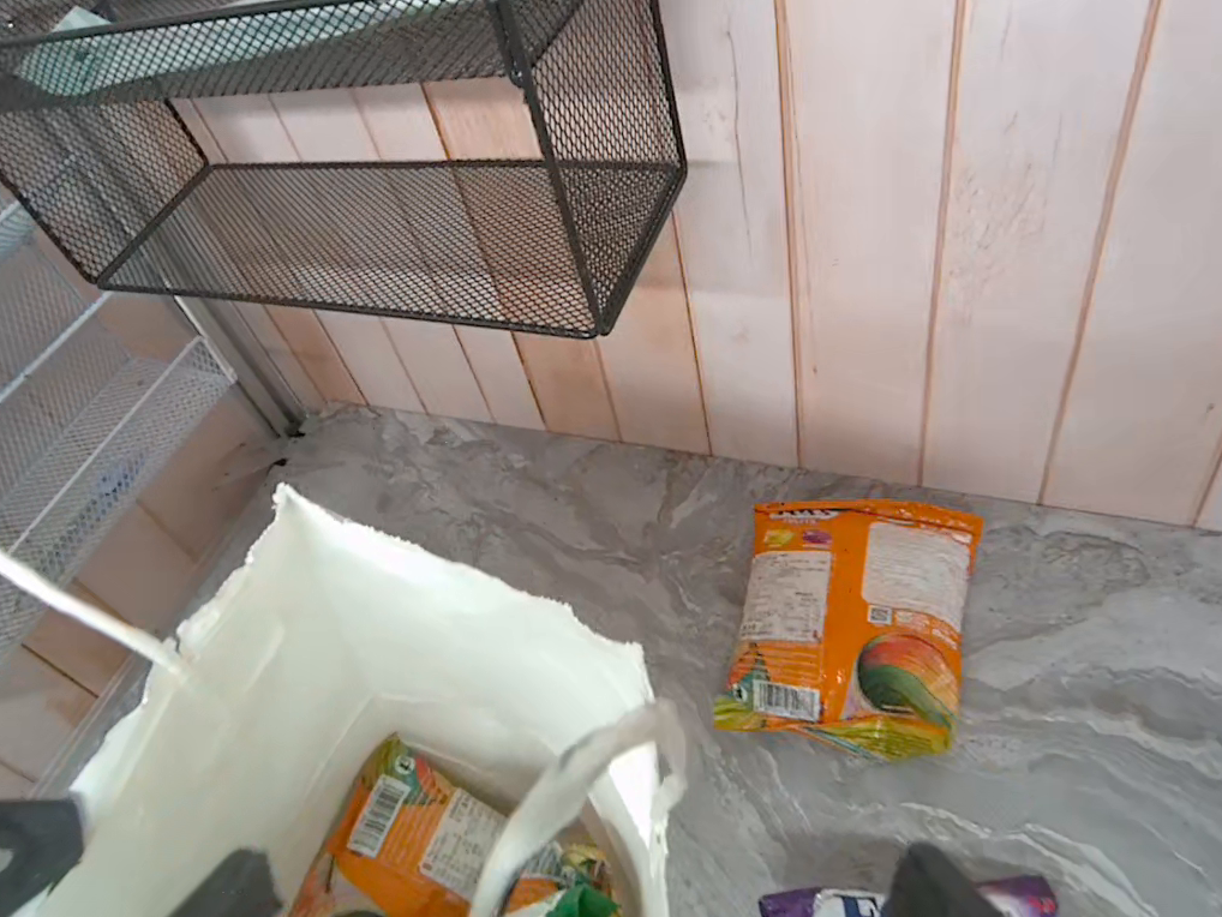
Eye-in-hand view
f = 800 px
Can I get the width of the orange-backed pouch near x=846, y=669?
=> 11.8 centimeters.
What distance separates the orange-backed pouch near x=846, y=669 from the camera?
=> 44.2 centimeters.
